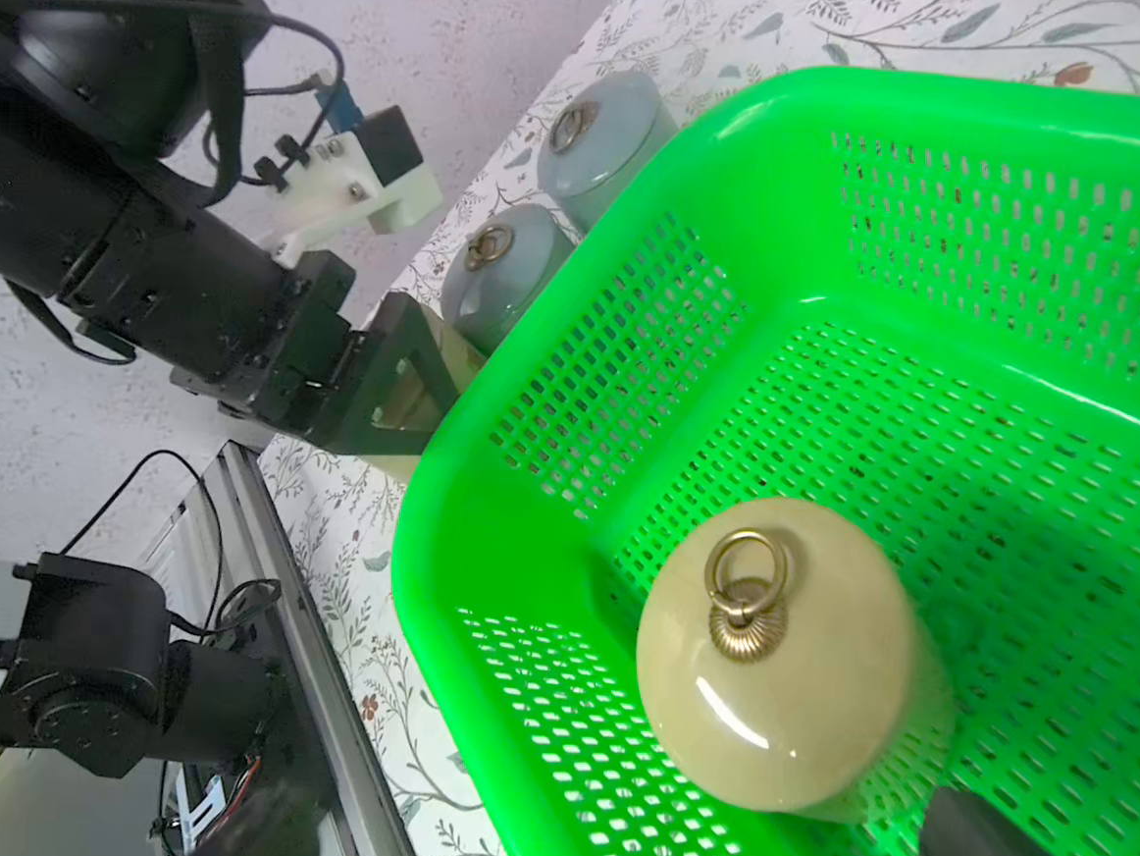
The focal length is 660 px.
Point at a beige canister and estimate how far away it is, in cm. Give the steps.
Pixel: (792, 672)
Endpoints: (661, 743), (913, 611)
Size in the image = sqrt((913 - 661)^2 + (743 - 611)^2) = 284 px
True size: about 7.6 cm
Depth = focal length * true size / size in the image = 660 * 7.6 / 284 = 17.7 cm
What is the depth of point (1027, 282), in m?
0.24
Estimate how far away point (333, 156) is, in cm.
27.8
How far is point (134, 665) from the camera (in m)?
0.34
